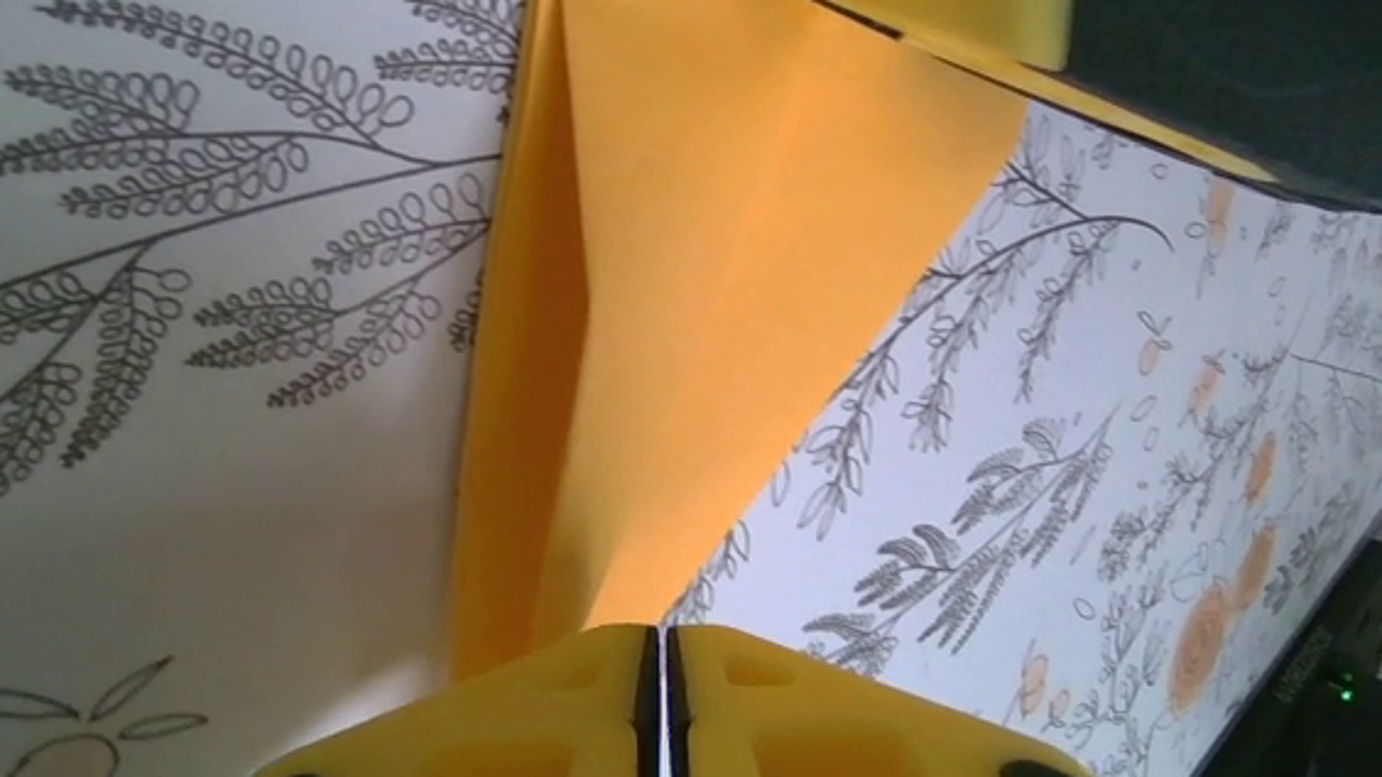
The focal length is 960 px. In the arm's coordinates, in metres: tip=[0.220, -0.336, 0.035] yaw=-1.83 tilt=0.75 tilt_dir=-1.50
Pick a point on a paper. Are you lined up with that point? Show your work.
Paper: at (711, 216)
Spot straight below the gripper: (553, 594)
Offset right in the picture ≈ 0.025 m
Offset up in the picture ≈ 0.041 m
Picture right, in the arm's axes = (cos(yaw), sin(yaw)) = (cos(-1.83), sin(-1.83)) = (-0.256, -0.967)
Picture up, in the arm's axes = (-sin(yaw), cos(yaw)) = (0.967, -0.256)
Move = offset right × picture right + offset up × picture up = 0.025 × (-0.256, -0.967) + 0.041 × (0.967, -0.256) = (0.033, -0.035) m
Target = tip + move = (0.220, -0.336) + (0.033, -0.035) = (0.253, -0.371) m
Distance to move = √(0.033² + (-0.035)²) = 0.048 m
Lined up (within 0.02 m)? 0.048 ≥ 0.02, so no
